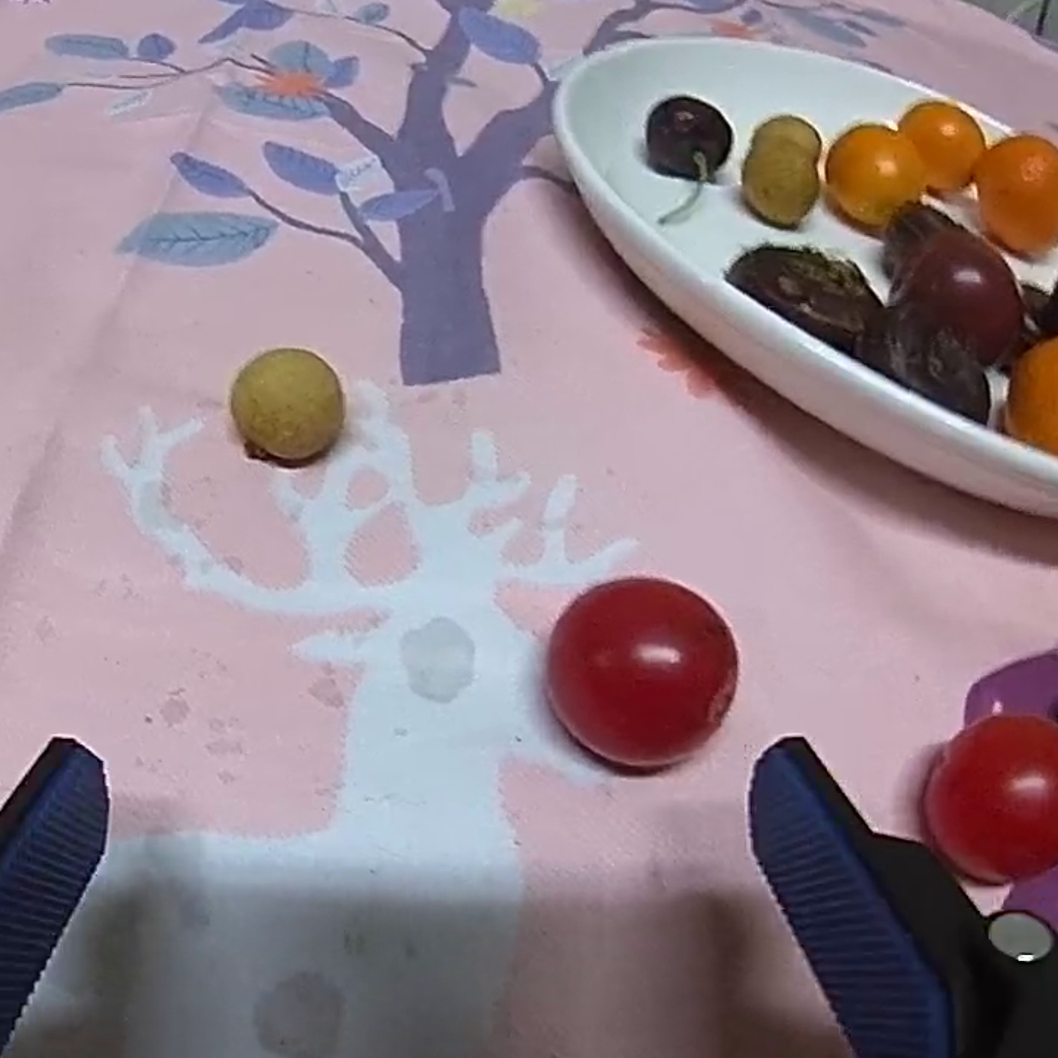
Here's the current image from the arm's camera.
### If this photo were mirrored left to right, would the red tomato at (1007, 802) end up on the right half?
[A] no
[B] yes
A

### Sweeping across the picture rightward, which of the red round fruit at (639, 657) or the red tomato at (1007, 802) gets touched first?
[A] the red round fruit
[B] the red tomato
A

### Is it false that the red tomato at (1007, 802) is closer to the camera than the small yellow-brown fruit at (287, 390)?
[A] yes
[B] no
B

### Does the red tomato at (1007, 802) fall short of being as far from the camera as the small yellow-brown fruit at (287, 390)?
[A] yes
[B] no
A

